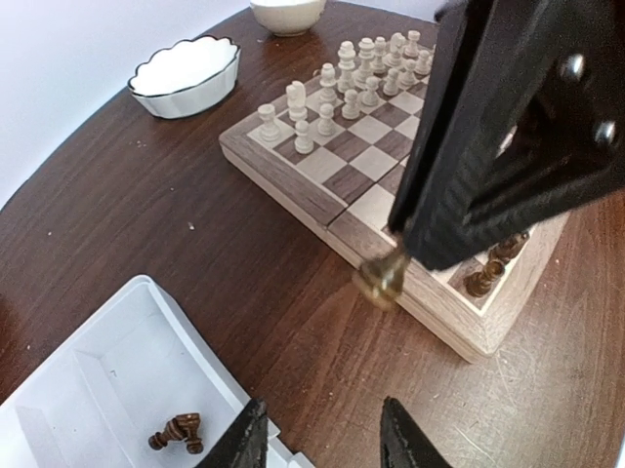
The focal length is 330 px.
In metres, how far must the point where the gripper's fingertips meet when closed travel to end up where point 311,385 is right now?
0.115

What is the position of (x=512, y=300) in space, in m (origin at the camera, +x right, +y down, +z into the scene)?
(0.132, 0.039, 0.198)

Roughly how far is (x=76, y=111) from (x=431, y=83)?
0.497 meters

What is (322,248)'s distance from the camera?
25.1cm

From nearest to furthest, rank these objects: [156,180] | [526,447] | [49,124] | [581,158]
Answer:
[581,158]
[526,447]
[156,180]
[49,124]

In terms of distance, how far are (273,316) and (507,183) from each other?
0.590 feet

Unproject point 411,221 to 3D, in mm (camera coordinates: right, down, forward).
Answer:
(24, -6, 85)

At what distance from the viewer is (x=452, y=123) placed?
0.071 metres

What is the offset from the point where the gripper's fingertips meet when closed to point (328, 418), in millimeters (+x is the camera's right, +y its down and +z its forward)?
(4, 59, 97)

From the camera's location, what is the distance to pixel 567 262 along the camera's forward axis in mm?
236

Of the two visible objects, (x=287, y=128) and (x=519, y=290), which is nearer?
(x=519, y=290)

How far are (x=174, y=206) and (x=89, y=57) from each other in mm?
310

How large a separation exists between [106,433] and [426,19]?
71.8cm

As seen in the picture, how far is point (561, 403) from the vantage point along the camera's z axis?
18.0 cm

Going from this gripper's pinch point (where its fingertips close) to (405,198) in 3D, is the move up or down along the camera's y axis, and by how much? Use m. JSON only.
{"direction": "up", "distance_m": 0.065}

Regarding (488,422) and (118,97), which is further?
(118,97)

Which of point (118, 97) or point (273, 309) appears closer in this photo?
point (273, 309)

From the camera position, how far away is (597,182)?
0.223 feet

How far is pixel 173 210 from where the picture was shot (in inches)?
10.77

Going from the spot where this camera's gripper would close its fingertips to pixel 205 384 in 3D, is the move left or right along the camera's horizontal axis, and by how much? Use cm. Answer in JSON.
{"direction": "left", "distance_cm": 7.9}

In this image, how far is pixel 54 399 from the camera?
18.2 cm

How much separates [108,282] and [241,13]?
53.4 cm

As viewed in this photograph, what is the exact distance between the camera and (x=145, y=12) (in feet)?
1.222

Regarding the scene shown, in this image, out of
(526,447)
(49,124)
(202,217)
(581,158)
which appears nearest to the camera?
(581,158)

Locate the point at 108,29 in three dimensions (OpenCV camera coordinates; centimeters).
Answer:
(-30.7, -31.0, 33.7)

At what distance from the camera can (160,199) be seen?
0.281 meters

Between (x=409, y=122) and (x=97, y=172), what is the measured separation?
0.337 metres
